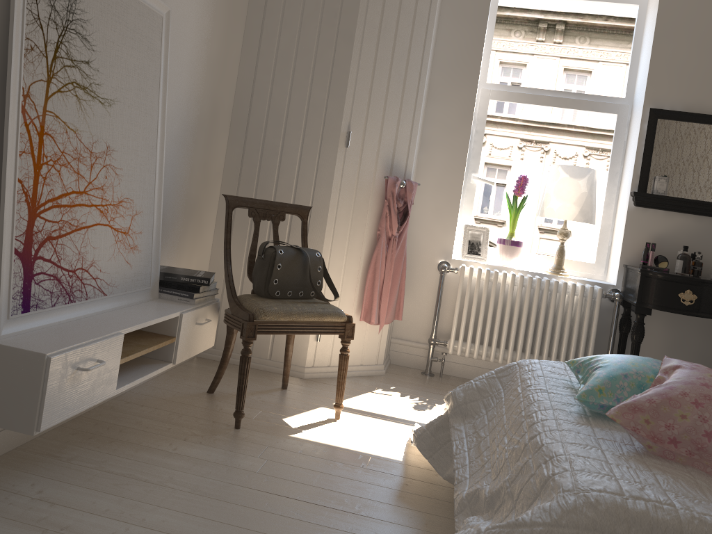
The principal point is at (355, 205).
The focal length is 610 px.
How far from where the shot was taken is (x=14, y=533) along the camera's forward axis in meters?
1.52

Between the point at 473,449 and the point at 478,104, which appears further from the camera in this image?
the point at 478,104

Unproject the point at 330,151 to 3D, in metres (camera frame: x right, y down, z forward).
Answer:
(-0.13, -0.28, 3.20)

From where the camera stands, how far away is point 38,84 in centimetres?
174

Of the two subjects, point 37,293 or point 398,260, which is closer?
point 37,293

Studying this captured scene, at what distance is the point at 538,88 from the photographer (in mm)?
3911

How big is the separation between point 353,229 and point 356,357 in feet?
2.35

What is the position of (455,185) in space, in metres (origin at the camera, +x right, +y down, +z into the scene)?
(0.61, -0.12, 3.73)

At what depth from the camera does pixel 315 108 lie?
322 cm

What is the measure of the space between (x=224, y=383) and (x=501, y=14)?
282 cm

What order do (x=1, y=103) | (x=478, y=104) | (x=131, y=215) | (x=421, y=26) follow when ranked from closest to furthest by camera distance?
(x=1, y=103) → (x=131, y=215) → (x=421, y=26) → (x=478, y=104)

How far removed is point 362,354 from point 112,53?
208 centimetres

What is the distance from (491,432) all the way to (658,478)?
0.68 meters

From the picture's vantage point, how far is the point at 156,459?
203cm

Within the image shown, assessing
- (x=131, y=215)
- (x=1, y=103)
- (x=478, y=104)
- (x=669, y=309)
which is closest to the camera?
(x=1, y=103)

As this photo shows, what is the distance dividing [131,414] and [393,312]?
156cm

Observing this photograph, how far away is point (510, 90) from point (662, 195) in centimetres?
111

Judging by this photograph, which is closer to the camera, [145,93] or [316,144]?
[145,93]

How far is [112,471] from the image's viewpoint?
1.91 meters

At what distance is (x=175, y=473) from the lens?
6.42 ft

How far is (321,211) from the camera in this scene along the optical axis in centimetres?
320

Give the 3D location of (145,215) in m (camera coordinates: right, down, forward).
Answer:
(-0.80, 0.04, 2.34)

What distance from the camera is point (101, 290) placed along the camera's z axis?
208 cm
